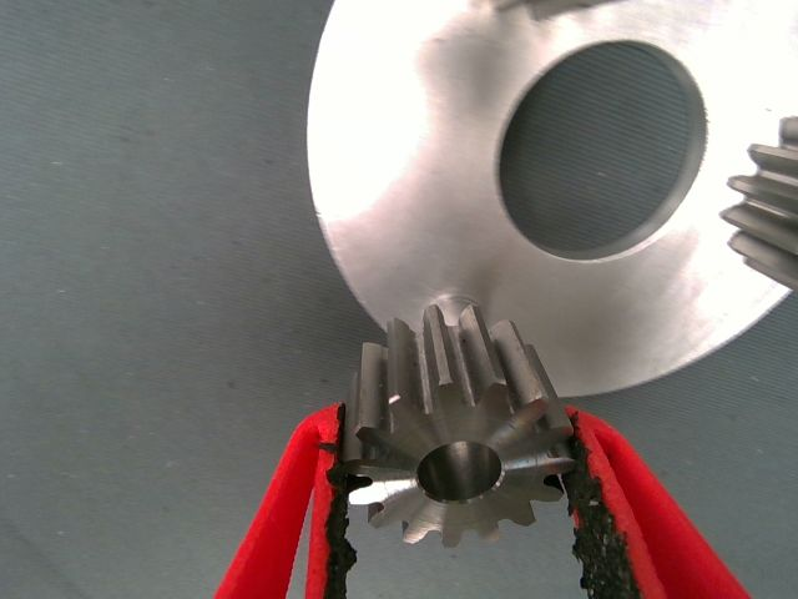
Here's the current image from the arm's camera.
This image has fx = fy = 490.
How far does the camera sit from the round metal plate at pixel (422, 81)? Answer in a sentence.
The round metal plate at pixel (422, 81) sits about 11.0 centimetres away.
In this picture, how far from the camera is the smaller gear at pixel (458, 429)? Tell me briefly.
8.1 centimetres.
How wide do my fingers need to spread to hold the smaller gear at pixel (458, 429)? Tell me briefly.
Probably around 3.9 centimetres.
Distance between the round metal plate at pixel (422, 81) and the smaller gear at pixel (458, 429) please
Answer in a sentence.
I get 7.7 centimetres.
